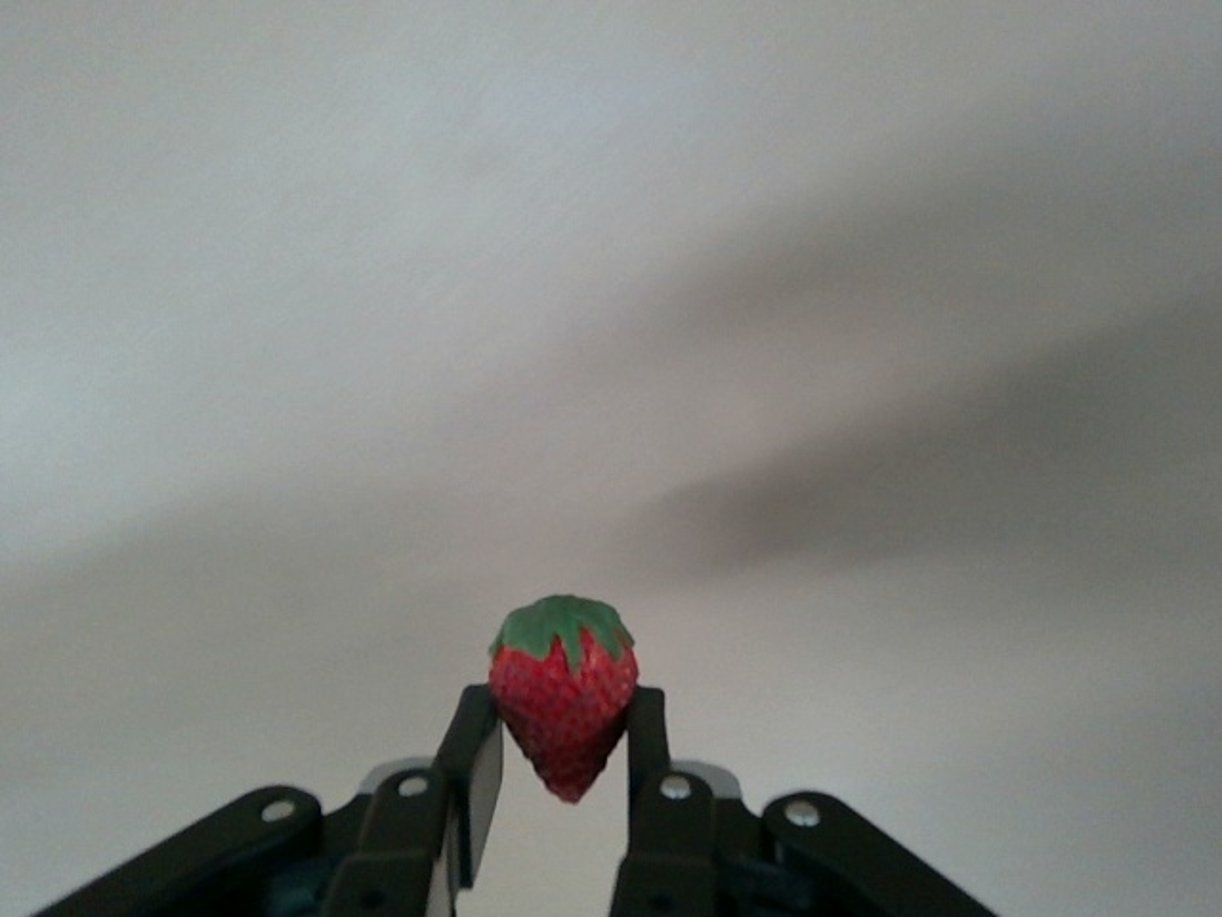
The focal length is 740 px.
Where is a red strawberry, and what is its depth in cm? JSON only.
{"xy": [562, 677], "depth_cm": 14.2}
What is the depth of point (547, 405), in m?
0.248
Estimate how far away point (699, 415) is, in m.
0.242
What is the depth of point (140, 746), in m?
0.332
